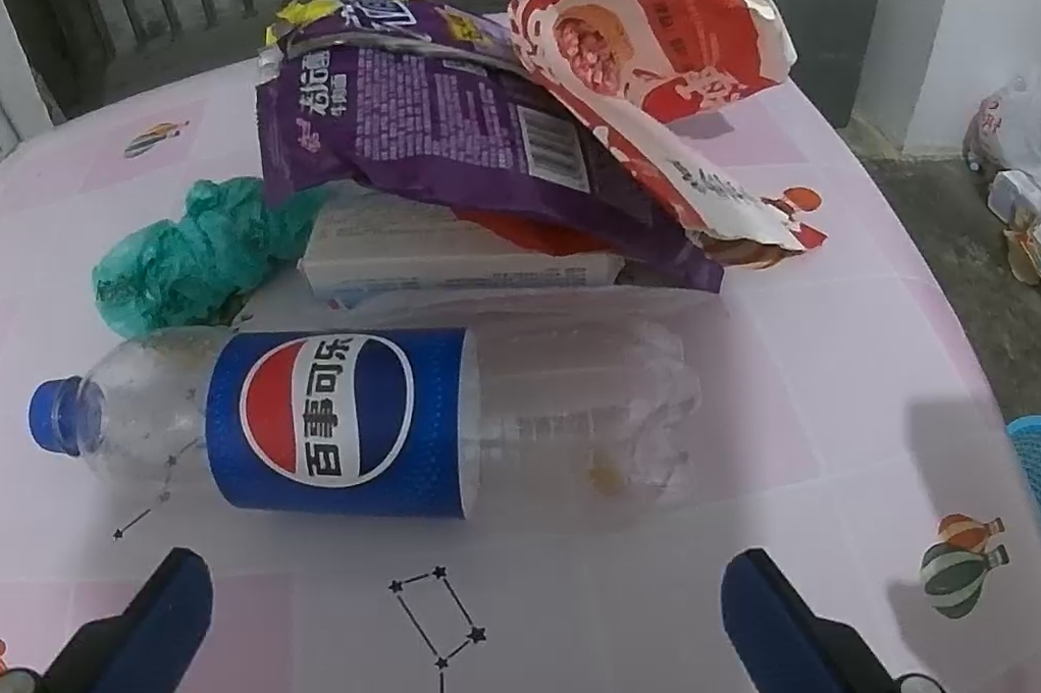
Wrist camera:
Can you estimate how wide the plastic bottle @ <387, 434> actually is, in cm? 5.3 centimeters
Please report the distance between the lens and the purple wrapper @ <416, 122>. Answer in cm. 18.8 centimeters
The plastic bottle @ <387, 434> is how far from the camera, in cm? 16.5 centimeters
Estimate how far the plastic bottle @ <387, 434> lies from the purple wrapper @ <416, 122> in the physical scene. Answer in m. 0.099 meters
